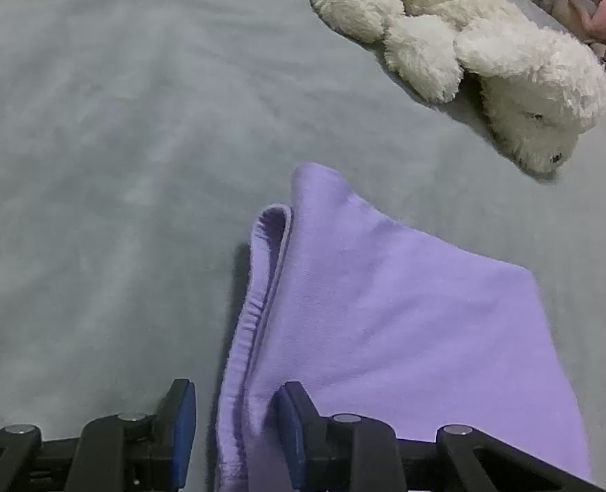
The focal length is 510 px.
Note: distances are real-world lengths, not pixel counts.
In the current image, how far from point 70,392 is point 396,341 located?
11.8cm

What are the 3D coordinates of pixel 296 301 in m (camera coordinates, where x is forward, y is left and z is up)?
(0.168, 0.002, -0.018)

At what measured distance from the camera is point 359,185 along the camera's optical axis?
0.276 meters

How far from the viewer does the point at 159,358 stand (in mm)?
162

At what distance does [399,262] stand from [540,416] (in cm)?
9.7

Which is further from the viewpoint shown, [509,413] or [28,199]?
[509,413]

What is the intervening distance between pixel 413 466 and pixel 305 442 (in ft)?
0.076

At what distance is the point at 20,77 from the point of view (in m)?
0.208

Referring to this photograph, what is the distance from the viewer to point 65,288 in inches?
6.29

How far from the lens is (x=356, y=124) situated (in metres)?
0.314

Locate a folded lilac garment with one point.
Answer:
[399, 334]

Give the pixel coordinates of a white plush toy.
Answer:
(461,45)

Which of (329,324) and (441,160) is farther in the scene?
(441,160)

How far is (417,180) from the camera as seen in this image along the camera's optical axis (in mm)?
308

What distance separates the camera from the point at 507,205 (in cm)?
35.6

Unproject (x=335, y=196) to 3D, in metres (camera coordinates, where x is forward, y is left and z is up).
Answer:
(0.201, -0.013, 0.019)

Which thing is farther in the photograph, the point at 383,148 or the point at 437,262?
the point at 383,148

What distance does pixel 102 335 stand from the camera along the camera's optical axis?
15.7 centimetres

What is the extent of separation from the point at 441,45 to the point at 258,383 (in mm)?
326
